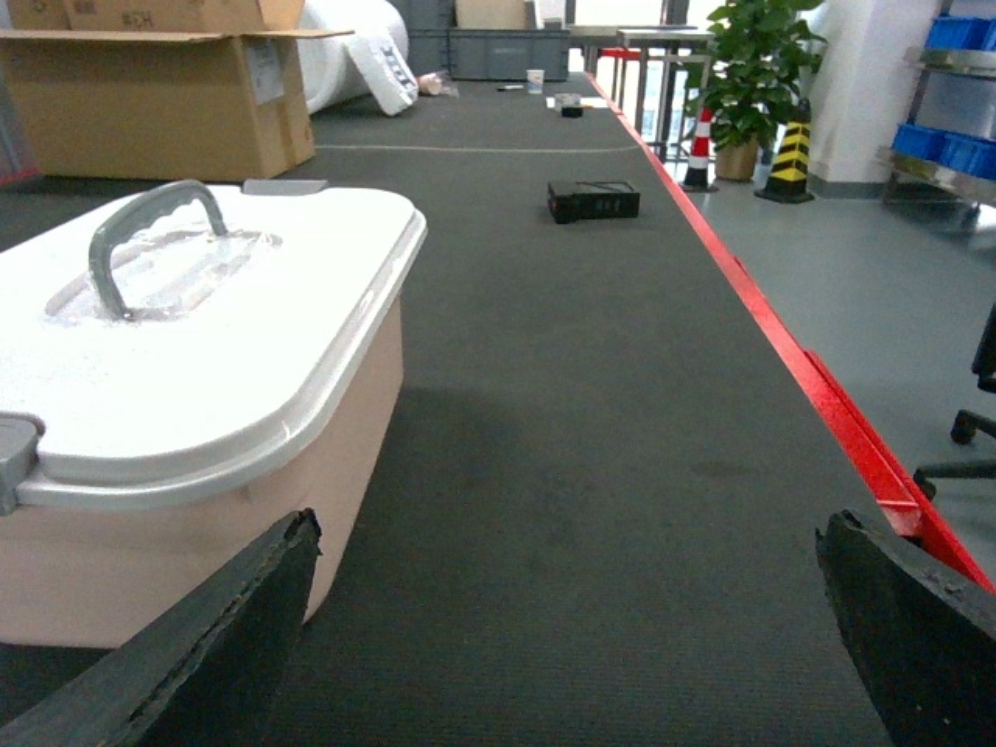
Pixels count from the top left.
Prompt: Find the left/right offset of the grey handle @ column 161, row 201 relative to the tips of the gripper. [centimeters]
Response: Left 20.5 cm.

Prompt: How far forward until the jaws are level with the grey handle @ column 161, row 201 (centimeters)?
Response: 26.7 cm.

